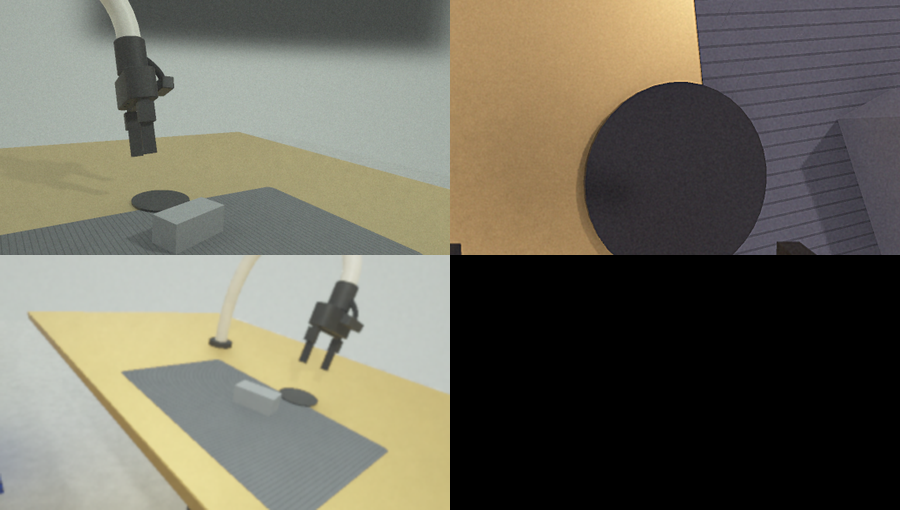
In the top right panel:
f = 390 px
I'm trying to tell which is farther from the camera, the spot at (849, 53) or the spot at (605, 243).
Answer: the spot at (849, 53)
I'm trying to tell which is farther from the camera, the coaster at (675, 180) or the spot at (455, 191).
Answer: the coaster at (675, 180)
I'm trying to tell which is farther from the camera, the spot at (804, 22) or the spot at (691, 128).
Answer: the spot at (804, 22)
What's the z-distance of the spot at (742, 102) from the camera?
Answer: ~21.9 cm
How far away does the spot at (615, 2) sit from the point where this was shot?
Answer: ~19.1 cm
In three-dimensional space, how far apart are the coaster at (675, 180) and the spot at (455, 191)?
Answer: ~10.4 cm
